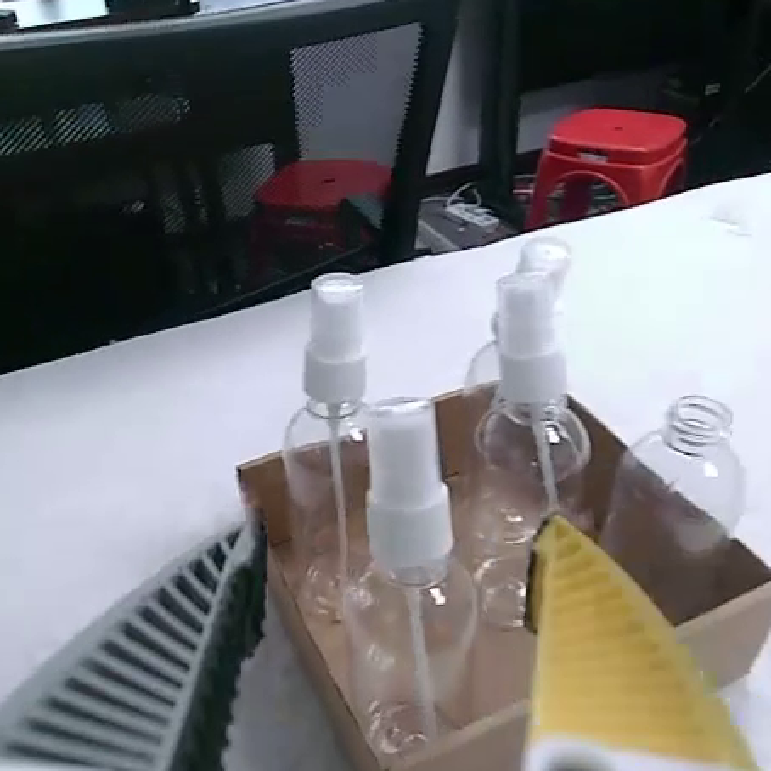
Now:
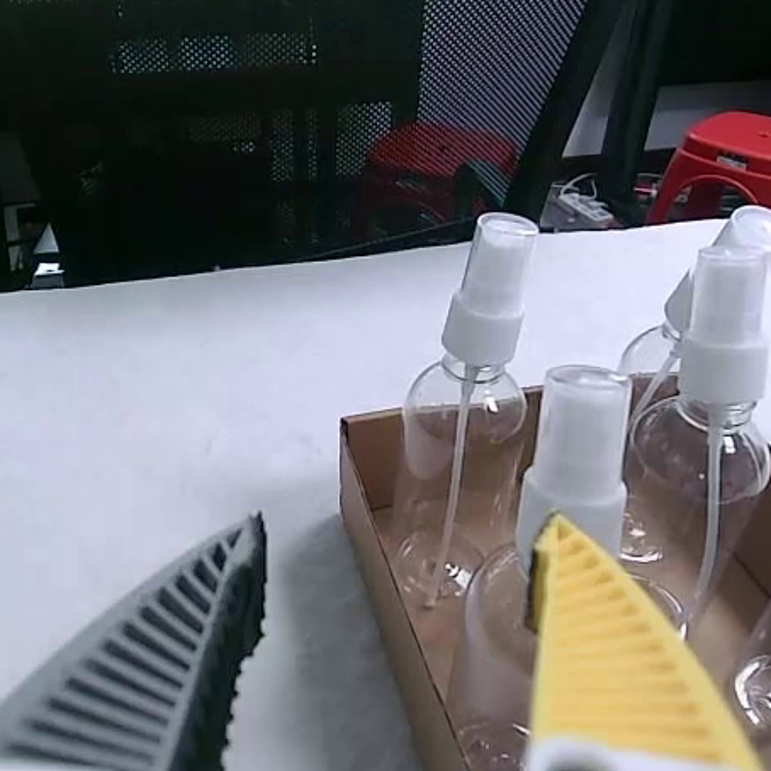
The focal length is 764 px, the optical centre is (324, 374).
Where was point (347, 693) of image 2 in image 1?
[273, 713]
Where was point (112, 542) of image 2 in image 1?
[42, 618]
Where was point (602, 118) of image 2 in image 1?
[474, 129]
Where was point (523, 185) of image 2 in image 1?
[393, 214]
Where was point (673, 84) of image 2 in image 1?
[532, 90]
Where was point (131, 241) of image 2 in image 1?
[28, 322]
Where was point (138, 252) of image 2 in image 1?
[37, 331]
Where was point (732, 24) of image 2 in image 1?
[576, 28]
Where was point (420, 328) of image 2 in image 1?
hidden
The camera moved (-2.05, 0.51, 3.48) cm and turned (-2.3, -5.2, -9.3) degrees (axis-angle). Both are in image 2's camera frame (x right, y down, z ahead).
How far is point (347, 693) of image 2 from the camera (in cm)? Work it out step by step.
Match in image 1: (273, 713)
Lens distortion: small
Without the rotation = (273, 713) rotated by (2.3, 5.2, 9.3) degrees = (292, 669)
Disparity in x = 292 - 347 = -55 px
Pixels from centre = 292 - 324 = -32 px
Depth = (focal length * move right - pixels from centre * move ahead) / disparity = (764 * (-2.05) - (-32) * 3.48) / (-55) = (-1566.2 - (-111.36)) / (-55) = -1454.84 / (-55) = 26.5 cm
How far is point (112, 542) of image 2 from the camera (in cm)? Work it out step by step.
Match in image 1: (42, 618)
Lens distortion: small
Without the rotation = (42, 618) rotated by (2.3, 5.2, 9.3) degrees = (89, 537)
Disparity in x = 89 - 112 = -23 px
Pixels from centre = 89 - 324 = -235 px
Depth = (focal length * move right - pixels from centre * move ahead) / disparity = (764 * (-2.05) - (-235) * 3.48) / (-23) = (-1566.2 - (-817.8)) / (-23) = -748.4 / (-23) = 32.5 cm
